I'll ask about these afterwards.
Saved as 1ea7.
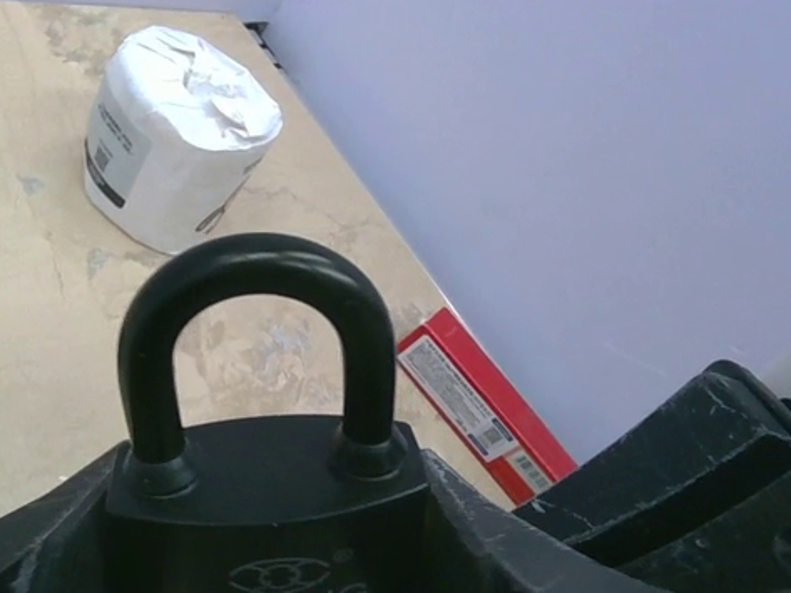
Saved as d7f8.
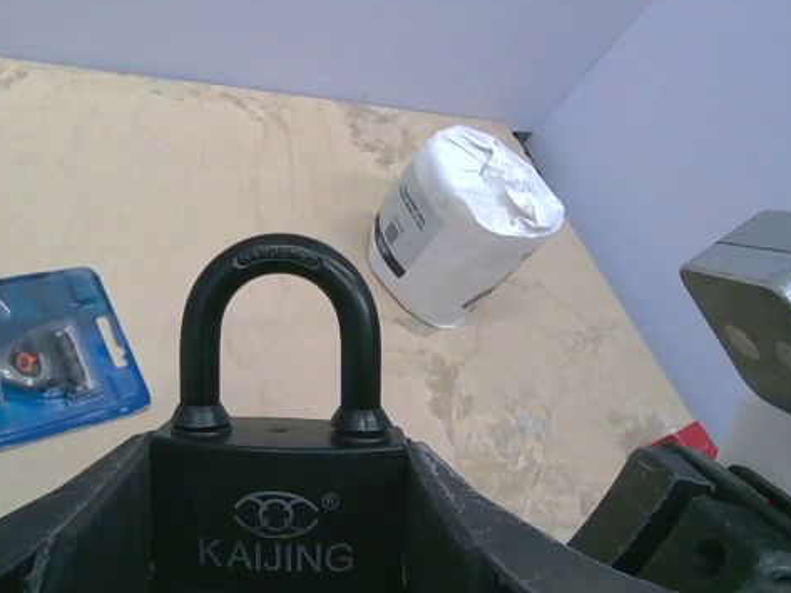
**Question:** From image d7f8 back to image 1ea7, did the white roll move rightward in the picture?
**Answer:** no

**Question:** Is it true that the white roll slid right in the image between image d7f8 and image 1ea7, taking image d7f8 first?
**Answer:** no

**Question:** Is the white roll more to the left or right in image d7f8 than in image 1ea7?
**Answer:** right

